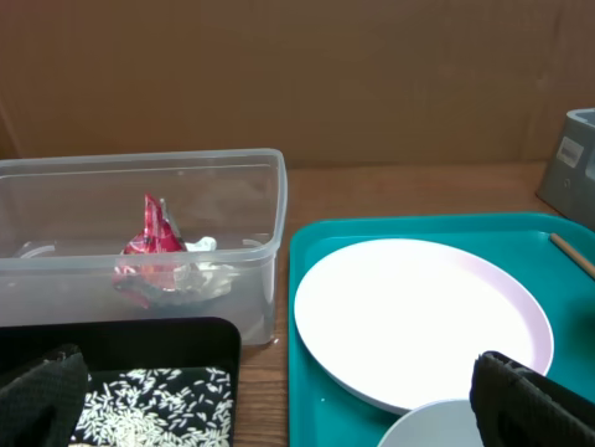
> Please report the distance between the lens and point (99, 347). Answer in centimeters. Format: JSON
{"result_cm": 28.0}
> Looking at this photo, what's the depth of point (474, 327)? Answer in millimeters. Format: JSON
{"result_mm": 318}
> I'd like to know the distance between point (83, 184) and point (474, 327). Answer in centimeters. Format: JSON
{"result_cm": 39.6}
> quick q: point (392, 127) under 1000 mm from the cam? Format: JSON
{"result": true}
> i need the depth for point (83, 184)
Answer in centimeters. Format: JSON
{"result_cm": 41.6}
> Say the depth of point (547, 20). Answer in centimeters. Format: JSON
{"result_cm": 51.4}
